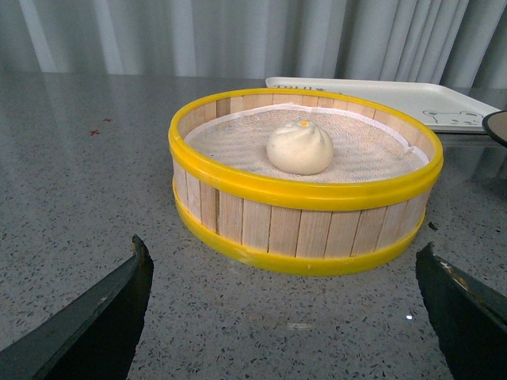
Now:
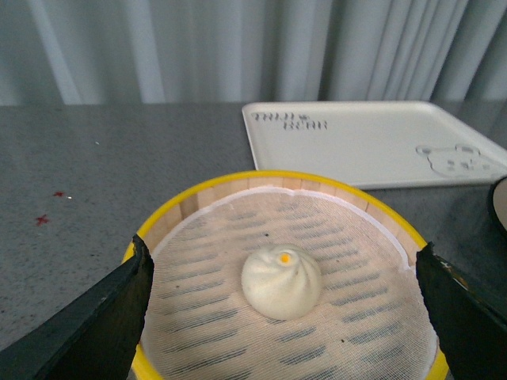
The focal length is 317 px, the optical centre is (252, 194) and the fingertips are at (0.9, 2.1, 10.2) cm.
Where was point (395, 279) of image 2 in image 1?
[398, 163]
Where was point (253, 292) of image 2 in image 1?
[277, 147]
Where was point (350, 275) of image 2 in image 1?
[358, 159]
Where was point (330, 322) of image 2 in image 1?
[340, 178]
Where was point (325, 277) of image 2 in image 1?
[337, 158]
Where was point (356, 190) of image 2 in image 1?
[364, 100]
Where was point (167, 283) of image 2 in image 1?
[204, 153]
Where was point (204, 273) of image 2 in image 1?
[234, 150]
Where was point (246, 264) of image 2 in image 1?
[271, 134]
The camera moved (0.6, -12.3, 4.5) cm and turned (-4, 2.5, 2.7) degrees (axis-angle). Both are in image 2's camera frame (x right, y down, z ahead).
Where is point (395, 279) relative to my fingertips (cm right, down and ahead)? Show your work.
Match in image 1: (398, 163)
Lens distortion: small
With the camera's turn undone = (398, 163) rotated by (4, -2.5, -2.7) degrees = (381, 135)
Shift in y = 135 - 279 = -144 px
Pixels from centre = 135 - 194 = -59 px
Depth = (focal length * move down - pixels from centre * move ahead) / shift = (317 * (-12.3) - (-59) * 4.5) / (-144) = (-3899.1 - (-265.5)) / (-144) = -3633.6 / (-144) = 25.2 cm
Right of the camera = (x - centre x) * depth / focal length = (395 - 252) * 25.2 / 317 = 11.4 cm
Down from the camera = (y - centre y) * depth / focal length = (279 - 194) * 25.2 / 317 = 6.8 cm
From the fingertips = (right, down, depth) - fingertips = (11.4, 6.8, 25.2) - (0.9, 2.1, 10.2) = (10.5, 4.7, 15.0) cm
Is that point where the fingertips would close? no
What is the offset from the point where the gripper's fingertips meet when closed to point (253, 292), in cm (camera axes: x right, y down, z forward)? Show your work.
Match in image 1: (277, 147)
Lens distortion: small
With the camera's turn undone = (277, 147) rotated by (4, -2.5, -2.7) degrees = (261, 123)
Shift in y = 123 - 292 = -169 px
Pixels from centre = 123 - 194 = -71 px
Depth = (focal length * move down - pixels from centre * move ahead) / shift = (317 * (-12.3) - (-71) * 4.5) / (-169) = (-3899.1 - (-319.5)) / (-169) = -3579.6 / (-169) = 21.2 cm
Right of the camera = (x - centre x) * depth / focal length = (253 - 252) * 21.2 / 317 = 0.1 cm
Down from the camera = (y - centre y) * depth / focal length = (292 - 194) * 21.2 / 317 = 6.6 cm
From the fingertips = (right, down, depth) - fingertips = (0.1, 6.6, 21.2) - (0.9, 2.1, 10.2) = (-0.8, 4.5, 11.0) cm
Is that point where the fingertips would close? no
